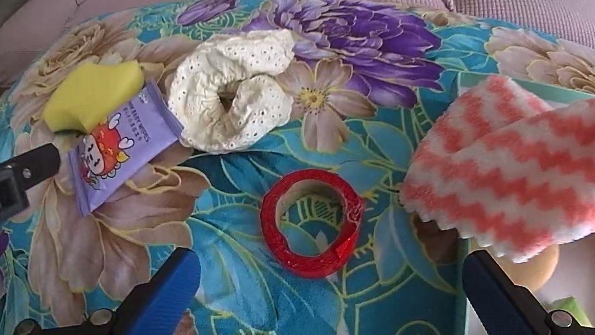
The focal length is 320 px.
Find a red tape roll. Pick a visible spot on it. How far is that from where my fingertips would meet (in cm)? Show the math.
Where the fingertips would meet: at (330, 244), depth ≈ 12.9 cm
Red tape roll: at (306, 181), depth ≈ 17.0 cm
Ahead = object depth − fingertip depth = 17.0 − 12.9 = 4.1 cm
Right of the fingertips ≈ -1.3 cm
Down from the fingertips ≈ -2.4 cm
Total distance = √(ahead² + right² + down²) = √(4.1² + (-1.3)² + (-2.4)²) = 4.9 cm
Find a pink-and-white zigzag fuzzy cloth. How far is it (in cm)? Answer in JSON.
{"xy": [520, 174], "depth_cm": 11.2}
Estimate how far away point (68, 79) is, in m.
0.217
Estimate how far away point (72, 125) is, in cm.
20.3
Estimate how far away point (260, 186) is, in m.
0.184
